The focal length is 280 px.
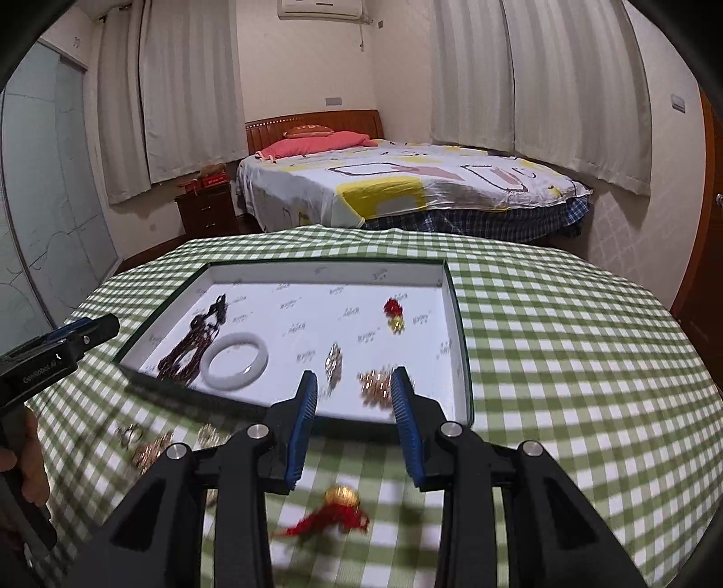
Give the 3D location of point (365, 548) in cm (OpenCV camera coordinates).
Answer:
(0.8, 13.7, 11.6)

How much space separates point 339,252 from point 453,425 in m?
0.358

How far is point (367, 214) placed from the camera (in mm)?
581

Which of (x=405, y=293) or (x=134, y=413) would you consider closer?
(x=134, y=413)

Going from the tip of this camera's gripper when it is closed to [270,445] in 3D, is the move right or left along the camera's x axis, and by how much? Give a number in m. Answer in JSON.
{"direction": "left", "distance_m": 0.025}

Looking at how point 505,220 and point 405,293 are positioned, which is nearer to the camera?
point 405,293

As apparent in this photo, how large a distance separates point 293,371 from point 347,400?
2.25 inches

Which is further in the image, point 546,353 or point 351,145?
point 351,145

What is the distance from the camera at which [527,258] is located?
1.380 ft

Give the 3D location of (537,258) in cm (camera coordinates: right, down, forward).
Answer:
(34.1, -9.5, 42.2)

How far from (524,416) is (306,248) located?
1.263ft

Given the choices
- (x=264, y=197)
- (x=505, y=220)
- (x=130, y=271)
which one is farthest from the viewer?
(x=264, y=197)

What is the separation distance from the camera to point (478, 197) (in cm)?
69.6

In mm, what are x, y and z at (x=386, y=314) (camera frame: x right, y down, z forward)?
(36, 4, 290)

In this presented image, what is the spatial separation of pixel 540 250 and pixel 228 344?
553 millimetres

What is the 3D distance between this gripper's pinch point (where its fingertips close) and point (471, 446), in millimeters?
70

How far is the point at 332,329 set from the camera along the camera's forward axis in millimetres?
278

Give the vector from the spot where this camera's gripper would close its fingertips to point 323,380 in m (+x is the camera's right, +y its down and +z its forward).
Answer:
(-0.025, 0.022, 0.097)

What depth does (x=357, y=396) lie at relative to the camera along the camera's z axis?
0.210 meters

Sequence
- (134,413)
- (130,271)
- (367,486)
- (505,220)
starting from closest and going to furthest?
(367,486) < (134,413) < (130,271) < (505,220)

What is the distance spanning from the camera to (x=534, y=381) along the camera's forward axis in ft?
0.651

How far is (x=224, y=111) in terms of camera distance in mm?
1737

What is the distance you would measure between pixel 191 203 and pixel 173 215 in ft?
1.486

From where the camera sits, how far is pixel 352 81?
2.144 meters

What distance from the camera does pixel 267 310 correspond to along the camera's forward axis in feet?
1.032

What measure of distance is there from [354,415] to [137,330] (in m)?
0.257

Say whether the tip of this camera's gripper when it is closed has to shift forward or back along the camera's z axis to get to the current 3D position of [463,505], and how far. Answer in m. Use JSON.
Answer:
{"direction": "back", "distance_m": 0.081}
